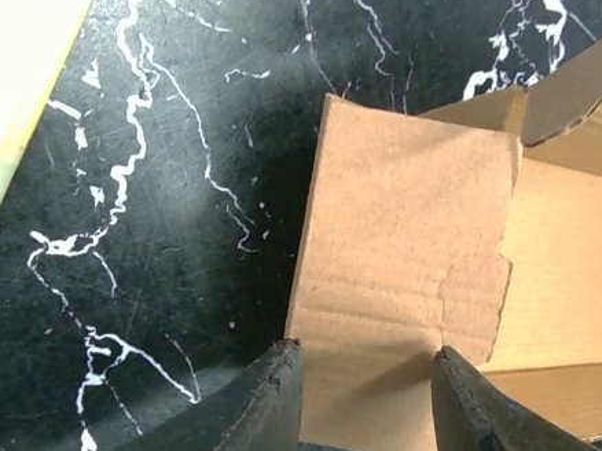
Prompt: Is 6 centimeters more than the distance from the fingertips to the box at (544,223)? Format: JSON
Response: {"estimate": false}

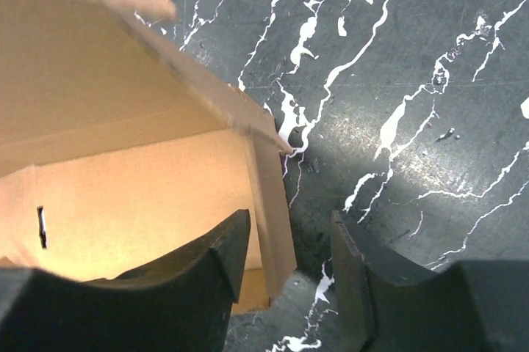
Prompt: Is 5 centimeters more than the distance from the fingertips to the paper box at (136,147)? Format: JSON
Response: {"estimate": false}

